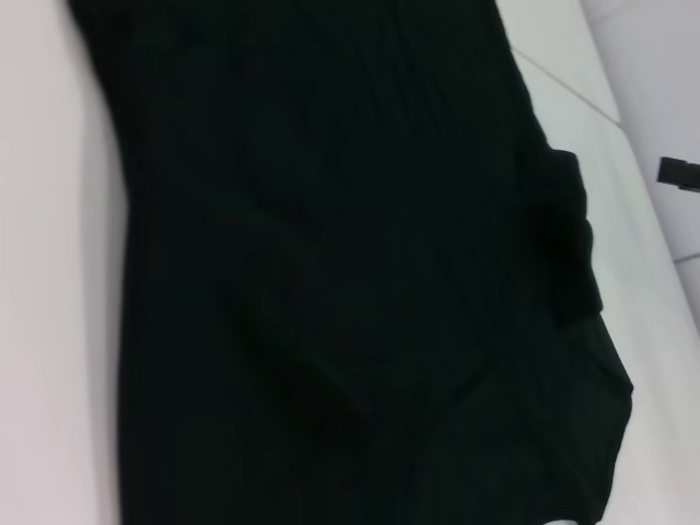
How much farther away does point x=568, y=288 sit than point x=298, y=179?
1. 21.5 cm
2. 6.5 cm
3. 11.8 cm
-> 1
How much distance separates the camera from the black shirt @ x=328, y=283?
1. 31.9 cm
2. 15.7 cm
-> 1
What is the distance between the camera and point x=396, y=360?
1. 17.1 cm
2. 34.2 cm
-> 2
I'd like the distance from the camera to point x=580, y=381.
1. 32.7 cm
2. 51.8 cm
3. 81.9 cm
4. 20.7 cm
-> 2
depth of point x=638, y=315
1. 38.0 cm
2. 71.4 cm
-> 2
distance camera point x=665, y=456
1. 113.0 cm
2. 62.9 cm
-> 2
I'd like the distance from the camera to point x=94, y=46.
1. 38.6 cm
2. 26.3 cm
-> 2
